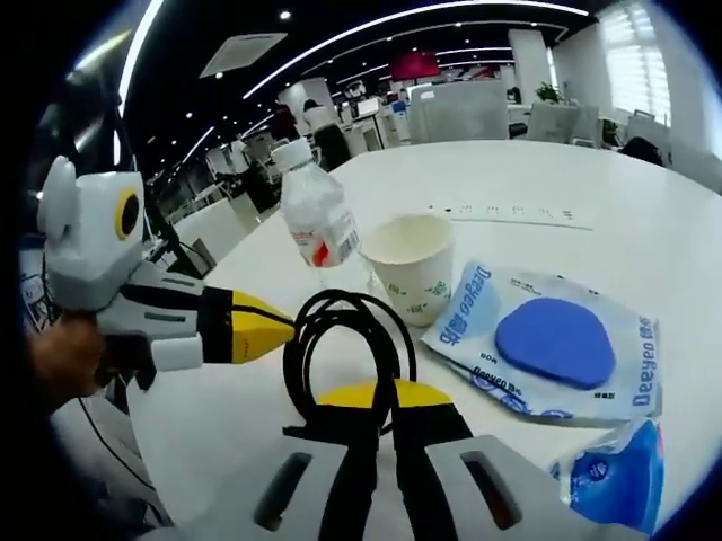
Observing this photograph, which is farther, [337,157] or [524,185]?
[337,157]

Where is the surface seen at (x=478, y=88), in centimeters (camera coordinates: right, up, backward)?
(41.9, 79.1, -71.5)

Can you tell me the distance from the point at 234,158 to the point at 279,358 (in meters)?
4.15

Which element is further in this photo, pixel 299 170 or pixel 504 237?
pixel 504 237

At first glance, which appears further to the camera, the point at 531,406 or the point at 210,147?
the point at 210,147

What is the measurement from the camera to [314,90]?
13.196 feet

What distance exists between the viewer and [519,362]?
161 millimetres

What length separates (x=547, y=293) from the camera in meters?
0.20

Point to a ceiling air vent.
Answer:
[243, 51]

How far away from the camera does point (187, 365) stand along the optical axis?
0.281 ft

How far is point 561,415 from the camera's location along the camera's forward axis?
11.7 centimetres

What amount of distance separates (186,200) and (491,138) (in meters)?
6.18

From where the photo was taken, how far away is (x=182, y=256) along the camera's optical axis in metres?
0.57

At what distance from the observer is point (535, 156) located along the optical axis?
1.761ft

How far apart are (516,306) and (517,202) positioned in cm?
25.4

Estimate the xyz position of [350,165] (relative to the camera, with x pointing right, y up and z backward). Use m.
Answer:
(-0.123, 0.448, -0.898)

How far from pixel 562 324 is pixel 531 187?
350 mm

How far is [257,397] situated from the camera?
21.4 cm
